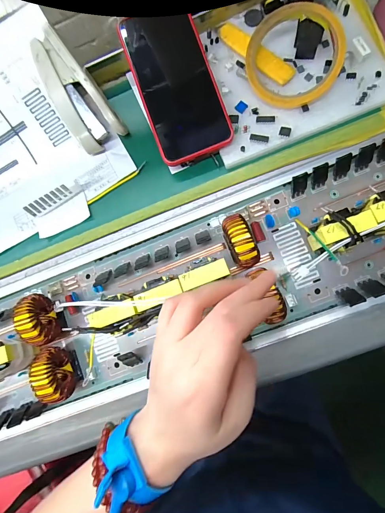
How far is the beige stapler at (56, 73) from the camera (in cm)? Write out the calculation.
Endpoints: (46, 22), (124, 136)
Actual size ≈ 14.5 cm
Apparent size = √((124 - 46)² + (136 - 22)²) = 138 px
Focal length ≈ 290 px
Depth = focal length · actual size / apparent size = 290 · 14.5 / 138 = 30.5 cm
